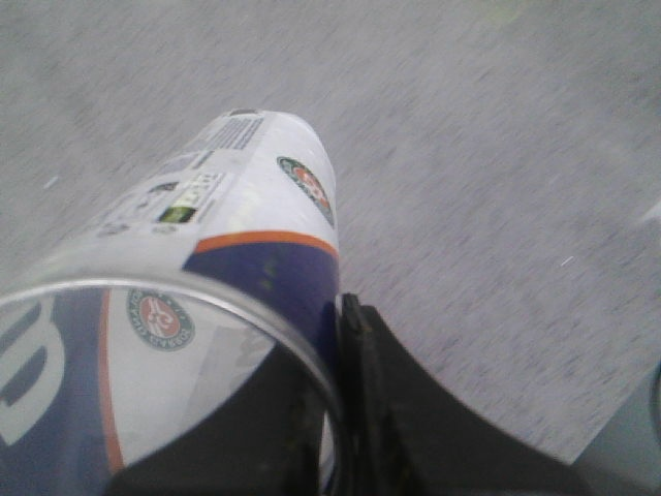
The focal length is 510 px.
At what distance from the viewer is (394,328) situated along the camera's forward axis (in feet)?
1.15

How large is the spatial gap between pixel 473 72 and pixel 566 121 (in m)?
0.09

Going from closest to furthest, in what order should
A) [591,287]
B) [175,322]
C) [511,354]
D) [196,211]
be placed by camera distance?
[196,211] → [175,322] → [511,354] → [591,287]

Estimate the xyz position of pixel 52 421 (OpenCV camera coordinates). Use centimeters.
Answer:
(-6.8, 4.8, 12.4)

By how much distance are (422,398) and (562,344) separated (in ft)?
1.04

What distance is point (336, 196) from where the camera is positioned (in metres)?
0.39

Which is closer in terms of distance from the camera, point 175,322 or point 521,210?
point 175,322

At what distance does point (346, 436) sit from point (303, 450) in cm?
2.8

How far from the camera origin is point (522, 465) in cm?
6.0

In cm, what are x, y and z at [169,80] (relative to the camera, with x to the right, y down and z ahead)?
(-13.5, -12.1, 42.6)

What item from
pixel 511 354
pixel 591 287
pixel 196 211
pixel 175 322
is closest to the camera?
pixel 196 211

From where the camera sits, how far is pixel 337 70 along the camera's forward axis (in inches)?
17.61

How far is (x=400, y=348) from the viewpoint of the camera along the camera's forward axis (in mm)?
97

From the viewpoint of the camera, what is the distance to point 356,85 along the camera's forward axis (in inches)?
17.41

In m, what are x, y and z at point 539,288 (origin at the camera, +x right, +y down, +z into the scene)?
(0.152, 0.046, 0.372)

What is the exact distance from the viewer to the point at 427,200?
1.301 ft

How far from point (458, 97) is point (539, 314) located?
0.648 ft

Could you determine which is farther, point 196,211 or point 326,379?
point 196,211

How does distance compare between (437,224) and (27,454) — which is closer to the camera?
(27,454)

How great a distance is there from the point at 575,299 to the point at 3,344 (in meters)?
0.36

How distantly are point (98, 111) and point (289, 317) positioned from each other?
37.2 cm

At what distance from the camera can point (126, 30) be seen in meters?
0.45

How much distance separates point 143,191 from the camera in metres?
0.13
